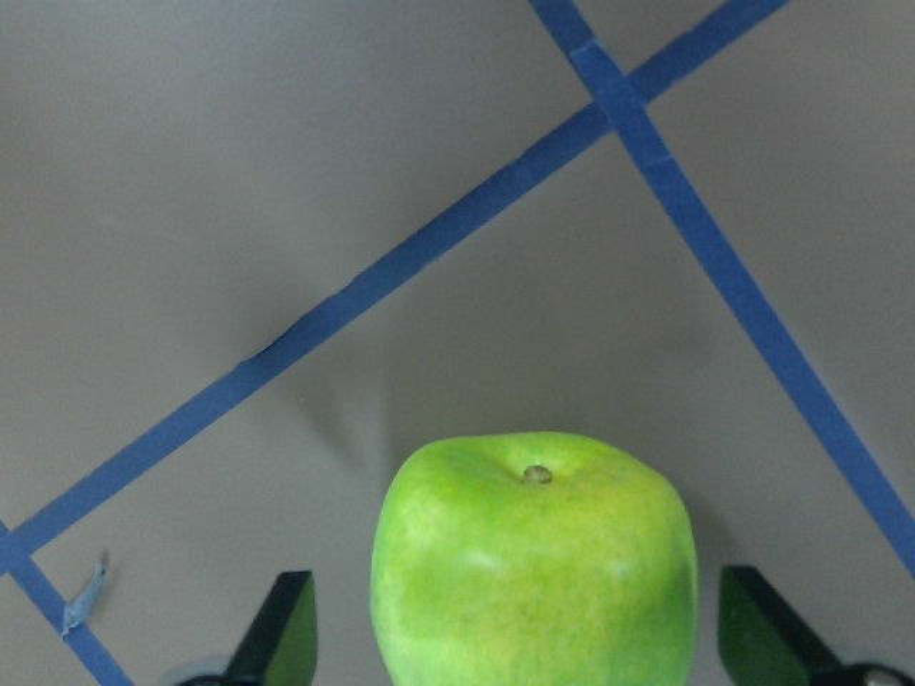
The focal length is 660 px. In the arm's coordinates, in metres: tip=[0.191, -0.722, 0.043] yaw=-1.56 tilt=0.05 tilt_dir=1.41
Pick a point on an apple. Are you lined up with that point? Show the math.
Apple: pixel (535, 553)
Where the gripper would land: (512, 583)
Error right in the picture ~ 0.004 m
Error up in the picture ~ 0.018 m
Picture right, in the arm's axes = (cos(yaw), sin(yaw)) = (cos(-1.56), sin(-1.56)) = (0.011, -1.000)
Picture up, in the arm's axes = (-sin(yaw), cos(yaw)) = (1.000, 0.011)
Move = error right * picture right + error up * picture up = 0.004 * (0.011, -1.000) + 0.018 * (1.000, 0.011) = (0.018, -0.004) m
Target = tip + move = (0.191, -0.722) + (0.018, -0.004) = (0.209, -0.726) m
Distance to move = sqrt(0.018**2 + (-0.004)**2) = 0.018 m
Lined up (within 0.02 m)? 0.018 < 0.02, so yes
